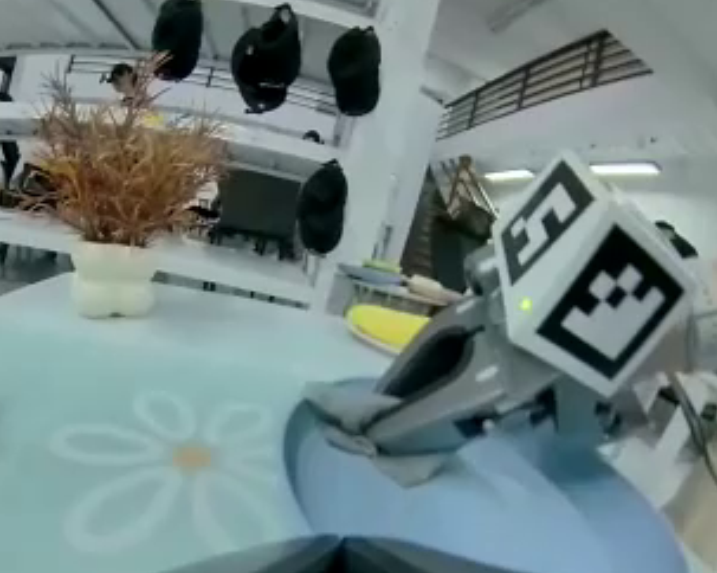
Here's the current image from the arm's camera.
What is the distance between the camera and the plate at (526, 510)? Use cm. Round it. Just the number.
20

For my depth test, please say which of the spot at (107, 503) and the spot at (247, 140) is the farther object.
spot at (247, 140)

the depth at the spot at (79, 344)? Use cm. Round it. Just the number.
26

Could you estimate how far the spot at (443, 133) is from the camera? Use cm. Round it. Just the number.
677

